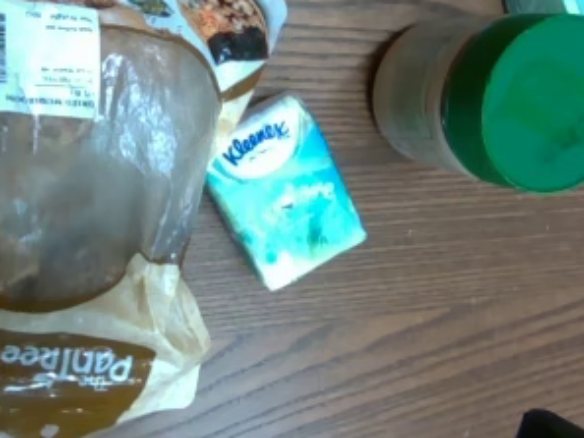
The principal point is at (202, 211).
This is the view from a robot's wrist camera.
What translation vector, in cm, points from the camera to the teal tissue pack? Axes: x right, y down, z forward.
3.7, 0.1, 27.8

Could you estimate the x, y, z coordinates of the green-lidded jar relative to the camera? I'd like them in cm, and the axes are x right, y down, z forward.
11.5, -3.9, 22.9

